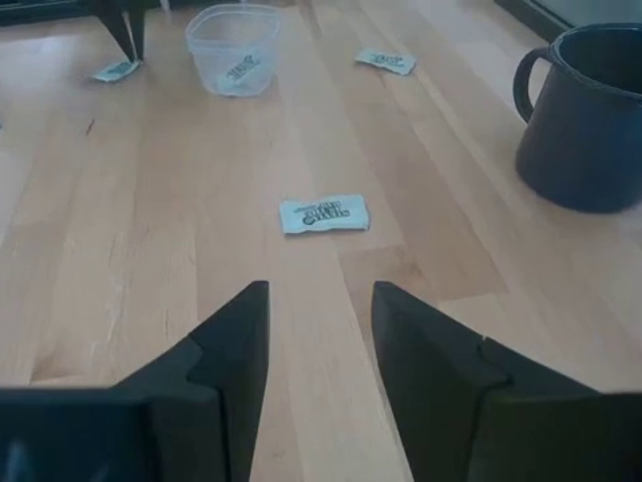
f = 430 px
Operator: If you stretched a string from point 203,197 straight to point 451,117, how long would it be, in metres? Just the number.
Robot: 0.229
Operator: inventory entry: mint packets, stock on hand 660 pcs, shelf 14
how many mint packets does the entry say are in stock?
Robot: the entry says there are 660 pcs in stock.
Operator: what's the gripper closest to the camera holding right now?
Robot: it isn't holding anything.
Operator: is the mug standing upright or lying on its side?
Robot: it's standing upright.
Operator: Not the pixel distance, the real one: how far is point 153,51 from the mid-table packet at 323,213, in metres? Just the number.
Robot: 0.332
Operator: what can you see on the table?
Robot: small pale green packets, a clear plastic container, a dark mug
